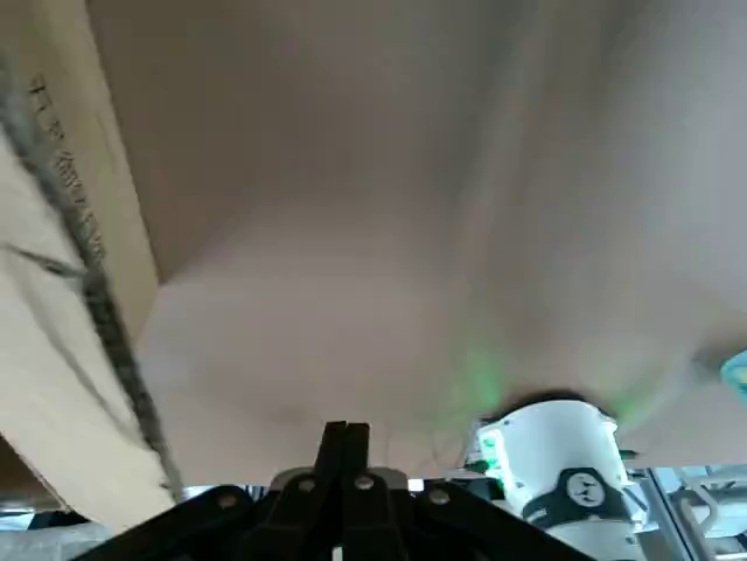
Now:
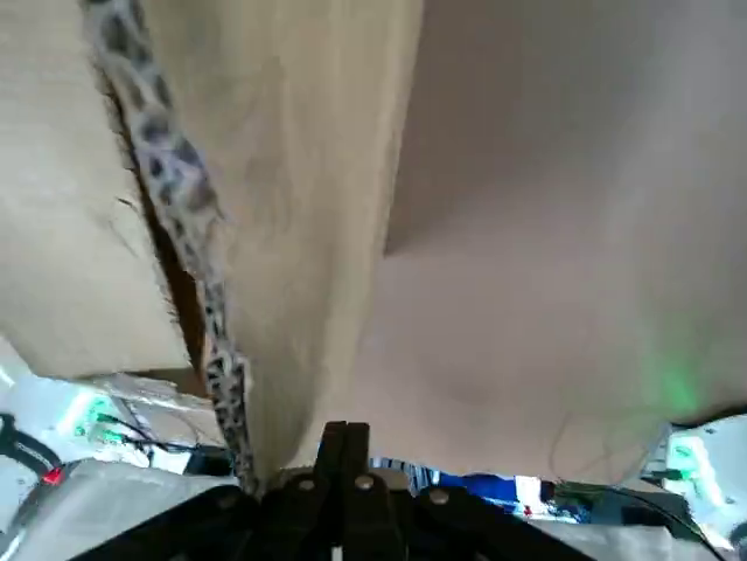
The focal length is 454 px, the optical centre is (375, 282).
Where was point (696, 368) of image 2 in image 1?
[487, 370]
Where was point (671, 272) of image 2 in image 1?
[443, 287]
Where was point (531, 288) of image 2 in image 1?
[320, 308]
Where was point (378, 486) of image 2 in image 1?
on the gripper
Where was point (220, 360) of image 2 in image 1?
moved
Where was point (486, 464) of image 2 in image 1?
hidden
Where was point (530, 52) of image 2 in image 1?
[250, 77]
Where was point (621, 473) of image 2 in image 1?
[451, 467]
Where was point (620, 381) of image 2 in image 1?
[426, 387]
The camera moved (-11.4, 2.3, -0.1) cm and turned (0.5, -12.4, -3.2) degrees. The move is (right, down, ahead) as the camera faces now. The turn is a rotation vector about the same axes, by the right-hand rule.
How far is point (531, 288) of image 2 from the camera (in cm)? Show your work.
In image 1: (320, 308)
Lens distortion: small
With the camera's turn undone = (320, 308) rotated by (-0.5, 12.4, 3.2) degrees = (417, 312)
Parallax in x = 417 - 531 = -114 px
Pixels from centre = 417 - 375 = 42 px
Depth = (focal length × move right - pixels from centre × move ahead) / parallax = (454 × (-11.4) - 42 × (-0.1)) / (-114) = (-5175.6 - (-4.2)) / (-114) = -5171.4 / (-114) = 45.4 cm
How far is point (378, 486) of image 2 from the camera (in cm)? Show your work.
In image 1: it moves with the camera, so can't triangulate
Depth ≈ 10.6 cm
